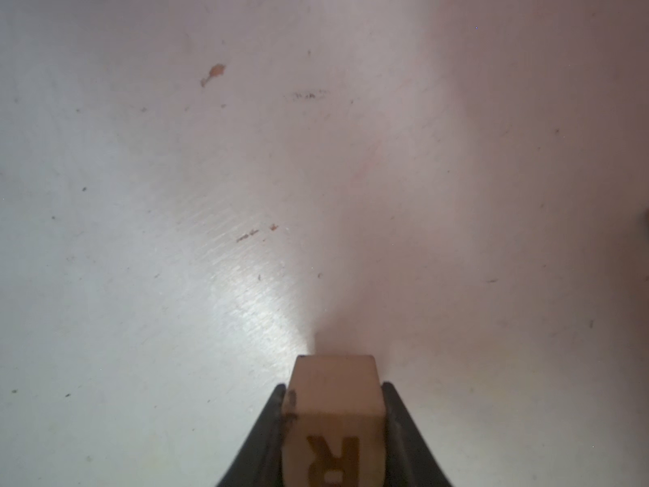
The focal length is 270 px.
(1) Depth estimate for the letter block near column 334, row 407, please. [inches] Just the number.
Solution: 2.9
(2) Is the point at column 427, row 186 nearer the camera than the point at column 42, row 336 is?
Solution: Yes
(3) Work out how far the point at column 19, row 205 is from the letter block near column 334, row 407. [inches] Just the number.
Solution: 5.6
